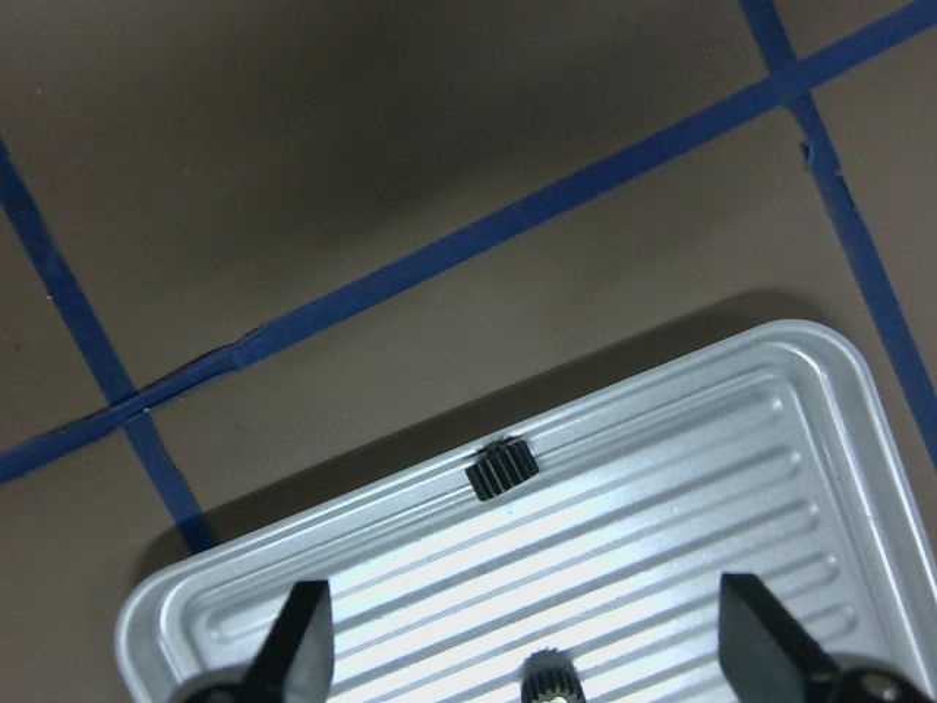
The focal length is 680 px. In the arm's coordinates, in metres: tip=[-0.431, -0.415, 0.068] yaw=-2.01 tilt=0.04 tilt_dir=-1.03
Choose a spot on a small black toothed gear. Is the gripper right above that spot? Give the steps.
Small black toothed gear: at (502, 472)
Spot straight below the gripper: (504, 516)
Gap right in the picture: about -0.001 m
Gap up in the picture: about 0.017 m
Picture right, in the arm's axes = (cos(yaw), sin(yaw)) = (cos(-2.01), sin(-2.01)) = (-0.425, -0.905)
Picture up, in the arm's axes = (-sin(yaw), cos(yaw)) = (0.905, -0.425)
Move = gap right * picture right + gap up * picture up = -0.001 * (-0.425, -0.905) + 0.017 * (0.905, -0.425) = (0.016, -0.006) m
Target = tip + move = (-0.431, -0.415) + (0.016, -0.006) = (-0.415, -0.421) m
Length of the move = sqrt(0.016^2 + (-0.006)^2) = 0.017 m
Lined up (within 0.02 m)? 0.017 < 0.02, so yes
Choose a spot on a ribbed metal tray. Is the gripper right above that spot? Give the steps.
Ribbed metal tray: at (731, 425)
Spot straight below the gripper: (504, 516)
Gap right in the picture: about 0.075 m
Gap up in the picture: about 0.029 m
Picture right, in the arm's axes = (cos(yaw), sin(yaw)) = (cos(-2.01), sin(-2.01)) = (-0.425, -0.905)
Picture up, in the arm's axes = (-sin(yaw), cos(yaw)) = (0.905, -0.425)
Move = gap right * picture right + gap up * picture up = 0.075 * (-0.425, -0.905) + 0.029 * (0.905, -0.425) = (-0.006, -0.080) m
Target = tip + move = (-0.431, -0.415) + (-0.006, -0.080) = (-0.437, -0.495) m
Length of the move = sqrt((-0.006)^2 + (-0.080)^2) = 0.080 m
Lined up (within 0.02 m)? 0.080 >= 0.02, so no
